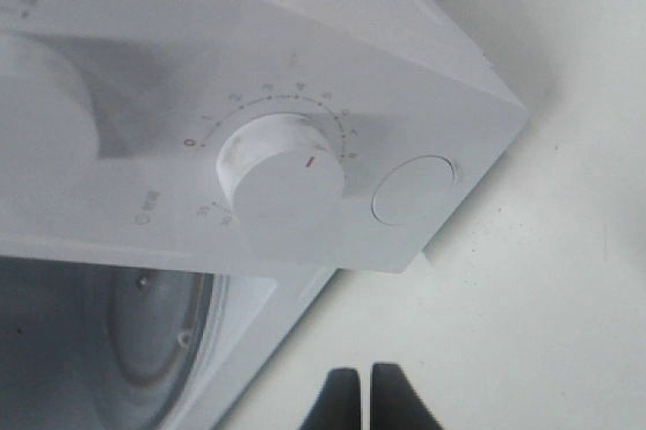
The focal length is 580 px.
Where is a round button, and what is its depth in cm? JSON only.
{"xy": [414, 190], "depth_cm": 22.3}
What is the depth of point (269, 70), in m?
0.160
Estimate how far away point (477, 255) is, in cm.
25.5
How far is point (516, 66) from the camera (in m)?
0.249
